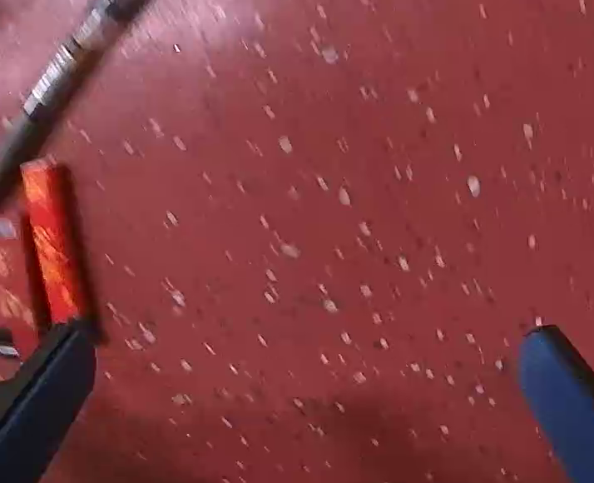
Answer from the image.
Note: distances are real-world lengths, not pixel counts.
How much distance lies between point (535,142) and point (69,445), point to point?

24.5 cm

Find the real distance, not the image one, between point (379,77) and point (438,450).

15.0 cm

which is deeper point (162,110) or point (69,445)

point (69,445)

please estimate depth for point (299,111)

18.0 cm

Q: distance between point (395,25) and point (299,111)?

4.7 cm

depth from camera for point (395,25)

16.9 cm

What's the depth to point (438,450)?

19.5 cm

